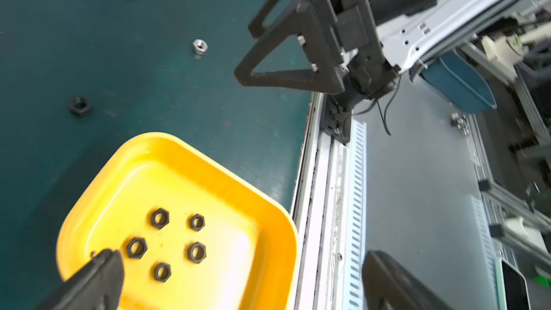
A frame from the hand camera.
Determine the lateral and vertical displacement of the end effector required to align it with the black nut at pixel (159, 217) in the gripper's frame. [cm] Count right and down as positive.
[-10.5, 15.8]
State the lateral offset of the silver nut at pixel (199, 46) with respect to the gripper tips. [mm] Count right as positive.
-79
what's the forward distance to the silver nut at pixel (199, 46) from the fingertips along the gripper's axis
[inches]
16.3
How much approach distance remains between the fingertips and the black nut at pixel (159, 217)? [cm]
17.3
